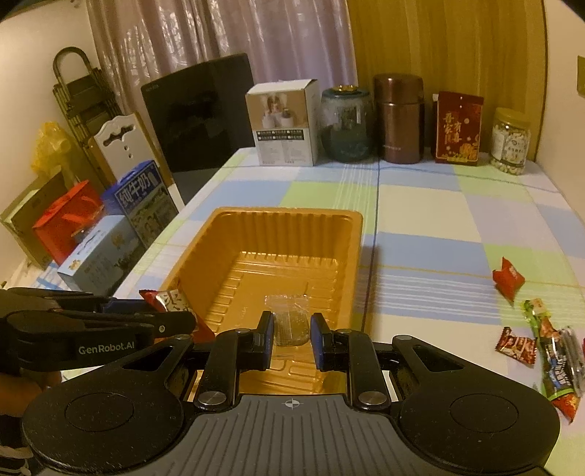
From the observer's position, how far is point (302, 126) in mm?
533

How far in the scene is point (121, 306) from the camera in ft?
0.620

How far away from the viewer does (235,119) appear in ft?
2.680

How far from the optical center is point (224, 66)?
712 millimetres

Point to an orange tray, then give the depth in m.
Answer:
(285, 214), 0.366 m

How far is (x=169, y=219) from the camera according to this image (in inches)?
38.42

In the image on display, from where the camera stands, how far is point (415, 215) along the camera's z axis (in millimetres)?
416

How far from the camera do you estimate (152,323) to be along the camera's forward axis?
157 millimetres

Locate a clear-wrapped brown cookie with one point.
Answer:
(291, 326)

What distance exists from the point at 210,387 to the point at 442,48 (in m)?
0.707

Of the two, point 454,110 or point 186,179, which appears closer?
point 454,110

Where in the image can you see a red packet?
(170, 300)

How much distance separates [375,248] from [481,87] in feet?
1.678

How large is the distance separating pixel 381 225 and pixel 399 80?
0.313m

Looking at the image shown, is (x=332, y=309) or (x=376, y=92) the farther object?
(x=376, y=92)

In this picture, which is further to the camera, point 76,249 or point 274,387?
point 76,249

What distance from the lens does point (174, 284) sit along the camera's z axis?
0.301 meters

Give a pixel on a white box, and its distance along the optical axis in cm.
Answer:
(283, 125), 54.1 cm

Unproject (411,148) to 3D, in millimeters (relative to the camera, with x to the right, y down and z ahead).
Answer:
(263, -230, 523)

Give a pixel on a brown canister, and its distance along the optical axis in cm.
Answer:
[400, 117], 48.7 cm

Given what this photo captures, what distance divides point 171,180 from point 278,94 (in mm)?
707

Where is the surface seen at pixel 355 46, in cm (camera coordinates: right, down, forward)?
(14.8, -47.1, 47.8)
